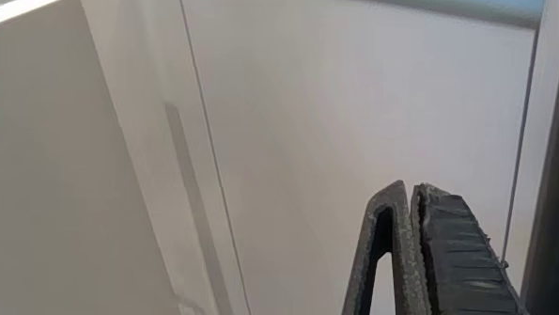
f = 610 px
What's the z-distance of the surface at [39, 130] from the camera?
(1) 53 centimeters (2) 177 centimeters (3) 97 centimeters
1
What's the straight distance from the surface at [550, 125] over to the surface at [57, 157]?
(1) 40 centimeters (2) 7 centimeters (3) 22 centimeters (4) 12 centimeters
1
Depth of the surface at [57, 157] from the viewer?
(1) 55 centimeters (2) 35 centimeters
1
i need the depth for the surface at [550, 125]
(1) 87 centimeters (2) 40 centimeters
2
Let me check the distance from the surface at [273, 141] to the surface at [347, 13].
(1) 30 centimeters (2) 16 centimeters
2
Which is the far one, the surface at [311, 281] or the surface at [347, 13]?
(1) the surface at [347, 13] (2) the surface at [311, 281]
2
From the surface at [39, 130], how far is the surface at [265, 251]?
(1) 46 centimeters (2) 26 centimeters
2
